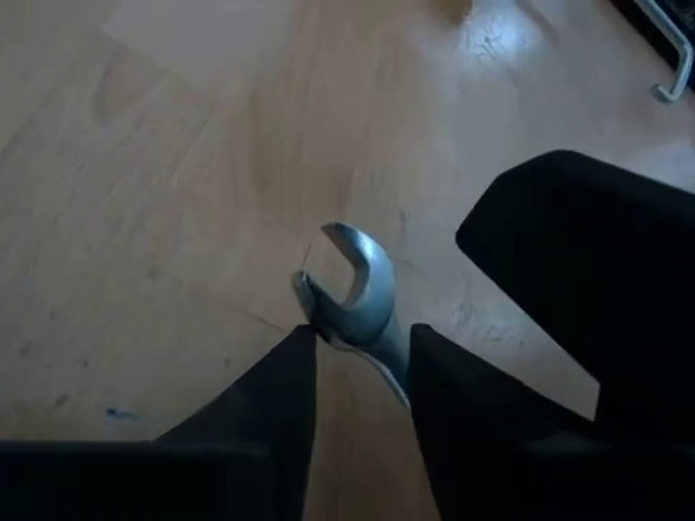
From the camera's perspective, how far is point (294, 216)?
0.461ft

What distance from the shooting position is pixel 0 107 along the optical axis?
10.1 centimetres

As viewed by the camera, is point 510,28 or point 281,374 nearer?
point 281,374

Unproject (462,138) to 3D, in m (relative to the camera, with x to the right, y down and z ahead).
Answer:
(0.050, -0.054, 0.212)

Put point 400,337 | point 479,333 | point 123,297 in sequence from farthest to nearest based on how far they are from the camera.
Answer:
point 479,333, point 400,337, point 123,297

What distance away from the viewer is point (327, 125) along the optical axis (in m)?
0.16

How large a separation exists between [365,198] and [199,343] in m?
0.08

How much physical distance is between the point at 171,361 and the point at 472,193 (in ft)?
0.47

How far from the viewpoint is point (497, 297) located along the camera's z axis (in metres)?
0.18

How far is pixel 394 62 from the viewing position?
0.664ft

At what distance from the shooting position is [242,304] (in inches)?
4.72

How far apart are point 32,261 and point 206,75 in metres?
0.08

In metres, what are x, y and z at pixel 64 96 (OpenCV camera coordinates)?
(-0.070, -0.041, 0.111)

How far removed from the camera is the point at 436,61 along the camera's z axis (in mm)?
224

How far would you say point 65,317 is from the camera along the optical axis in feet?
0.31

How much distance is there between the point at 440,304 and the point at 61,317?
0.379 feet

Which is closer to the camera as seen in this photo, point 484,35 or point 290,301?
point 290,301

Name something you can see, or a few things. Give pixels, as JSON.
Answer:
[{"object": "silver wrench", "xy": [358, 290]}]
